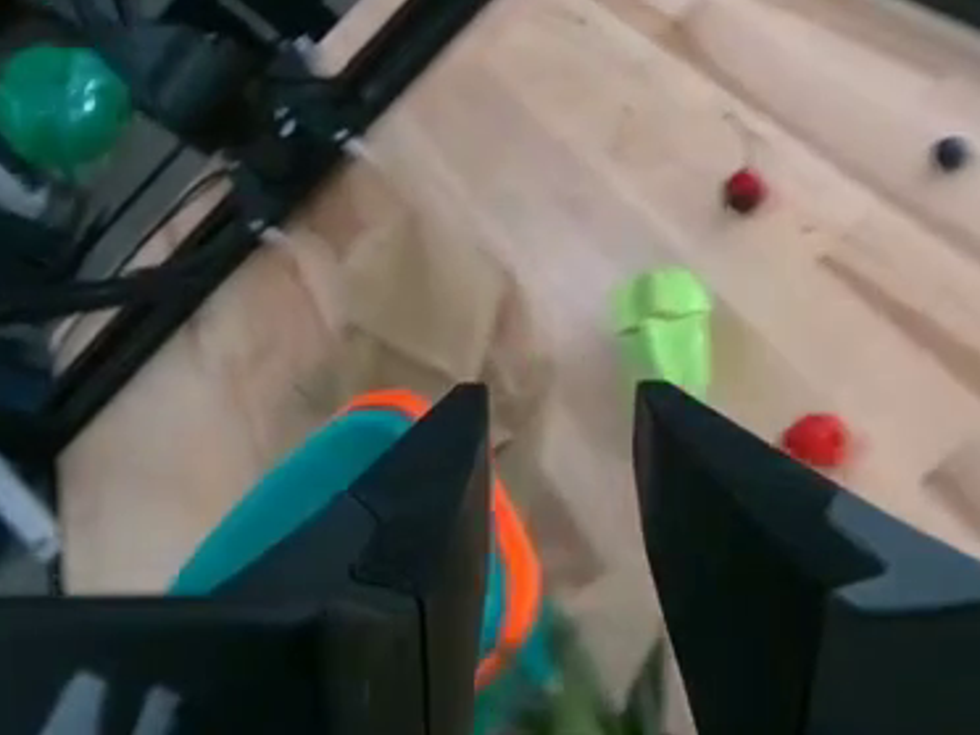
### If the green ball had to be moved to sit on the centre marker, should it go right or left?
right

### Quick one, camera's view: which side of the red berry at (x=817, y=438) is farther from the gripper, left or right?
right

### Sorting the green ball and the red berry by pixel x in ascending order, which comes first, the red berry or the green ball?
the green ball

